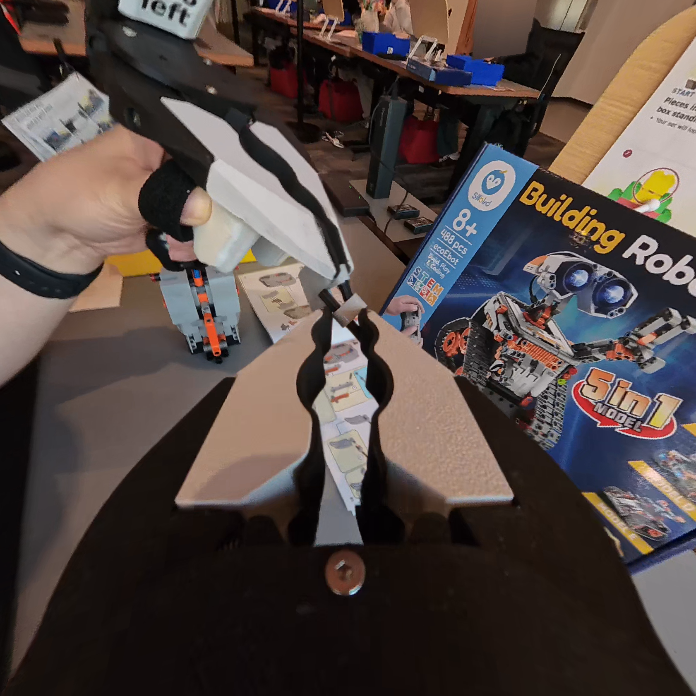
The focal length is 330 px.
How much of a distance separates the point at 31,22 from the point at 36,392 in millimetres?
1808

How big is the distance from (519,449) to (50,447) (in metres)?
0.39

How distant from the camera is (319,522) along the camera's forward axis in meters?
0.29

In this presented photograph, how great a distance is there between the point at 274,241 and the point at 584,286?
24.7 cm

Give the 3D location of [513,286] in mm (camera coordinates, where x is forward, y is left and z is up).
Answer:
(298, -150, 56)

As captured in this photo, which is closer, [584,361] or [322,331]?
[322,331]

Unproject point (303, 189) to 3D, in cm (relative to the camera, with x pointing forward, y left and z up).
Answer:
(15.4, 2.1, 7.5)

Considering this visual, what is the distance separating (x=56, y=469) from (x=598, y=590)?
38.1 cm

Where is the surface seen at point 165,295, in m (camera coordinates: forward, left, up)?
(0.303, 0.165, 0.049)

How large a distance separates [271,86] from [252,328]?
194.23 inches

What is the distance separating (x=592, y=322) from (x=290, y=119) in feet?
13.21

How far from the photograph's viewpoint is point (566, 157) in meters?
0.33

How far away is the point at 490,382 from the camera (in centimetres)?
31.6

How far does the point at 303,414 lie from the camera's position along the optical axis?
0.273 ft

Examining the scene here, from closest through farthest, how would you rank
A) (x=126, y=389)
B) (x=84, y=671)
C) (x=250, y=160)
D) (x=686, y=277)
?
(x=84, y=671) < (x=250, y=160) < (x=686, y=277) < (x=126, y=389)

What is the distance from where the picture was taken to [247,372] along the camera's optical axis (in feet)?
0.32

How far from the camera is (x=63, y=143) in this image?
46.01 inches

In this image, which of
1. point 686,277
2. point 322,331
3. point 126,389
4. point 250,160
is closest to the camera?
point 322,331

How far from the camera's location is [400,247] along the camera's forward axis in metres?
0.60

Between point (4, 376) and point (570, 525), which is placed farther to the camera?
point (4, 376)

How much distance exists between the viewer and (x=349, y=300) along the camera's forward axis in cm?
14.5

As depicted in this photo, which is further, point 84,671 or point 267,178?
point 267,178

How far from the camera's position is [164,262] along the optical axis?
0.22 metres
